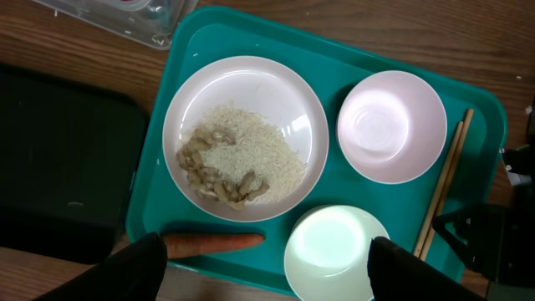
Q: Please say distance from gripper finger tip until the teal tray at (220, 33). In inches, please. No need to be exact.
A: ~11in
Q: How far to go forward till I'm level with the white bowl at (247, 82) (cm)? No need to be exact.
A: ~25cm
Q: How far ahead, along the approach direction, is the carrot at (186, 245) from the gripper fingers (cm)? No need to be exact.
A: ~15cm
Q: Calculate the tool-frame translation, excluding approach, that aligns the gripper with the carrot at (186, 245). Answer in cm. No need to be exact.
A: 9cm left and 15cm down
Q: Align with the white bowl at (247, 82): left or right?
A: Left
